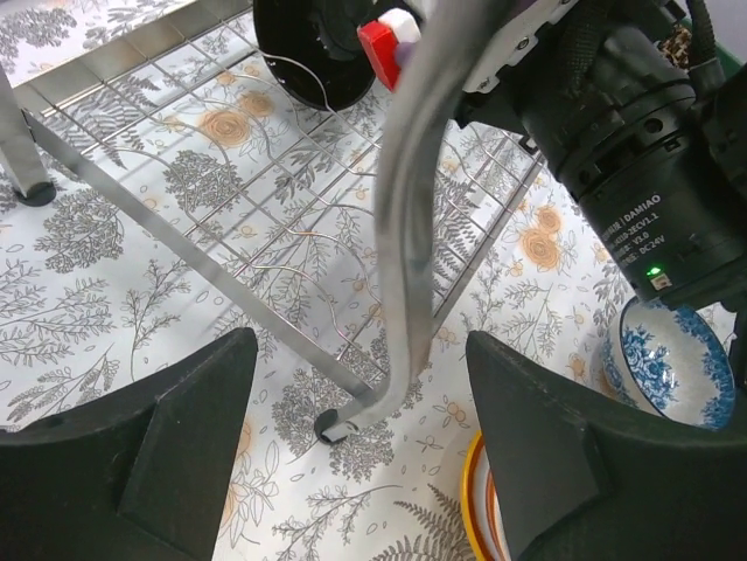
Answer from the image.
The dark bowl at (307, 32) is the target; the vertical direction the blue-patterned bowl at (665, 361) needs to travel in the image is up.
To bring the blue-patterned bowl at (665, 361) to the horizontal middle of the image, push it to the left.
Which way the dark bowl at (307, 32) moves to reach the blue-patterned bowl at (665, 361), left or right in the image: right.
